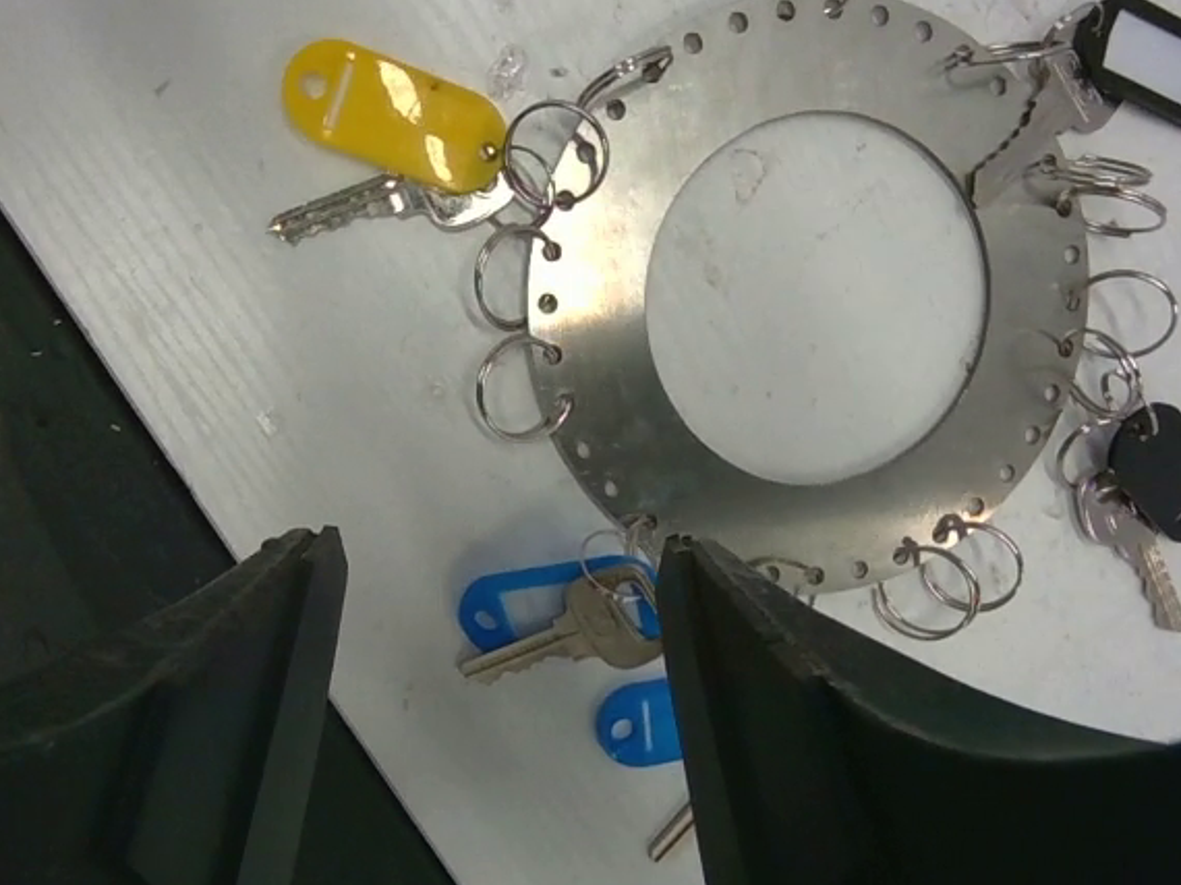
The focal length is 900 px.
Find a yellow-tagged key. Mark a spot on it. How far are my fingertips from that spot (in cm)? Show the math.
Where the fingertips would meet: pixel (497, 548), depth ≈ 14.9 cm
Yellow-tagged key: pixel (384, 112), depth ≈ 19.1 cm
Forward = object depth - fingertip depth = 19.1 - 14.9 = 4.2 cm
Right of the fingertips ≈ -2.5 cm
Down from the fingertips ≈ -8.7 cm
Total distance = √(forward² + right² + down²) = √(4.2² + (-2.5)² + (-8.7)²) = 10.0 cm
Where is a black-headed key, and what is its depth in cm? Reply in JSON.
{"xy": [1171, 475], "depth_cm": 22.5}
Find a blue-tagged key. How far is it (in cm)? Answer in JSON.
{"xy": [635, 718], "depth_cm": 21.9}
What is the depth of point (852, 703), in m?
0.076
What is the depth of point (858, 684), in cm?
8.2
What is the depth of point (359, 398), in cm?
20.2
